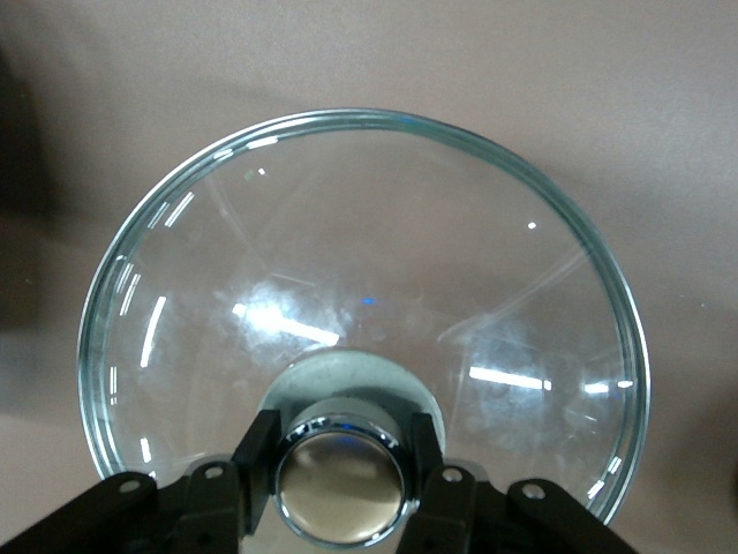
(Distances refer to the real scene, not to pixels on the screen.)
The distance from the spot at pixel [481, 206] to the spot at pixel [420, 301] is 82 mm.
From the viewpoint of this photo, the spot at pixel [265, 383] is 221 mm away.
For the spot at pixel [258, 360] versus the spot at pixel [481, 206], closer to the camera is the spot at pixel [258, 360].
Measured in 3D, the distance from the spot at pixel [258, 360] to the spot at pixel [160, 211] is 85 mm.
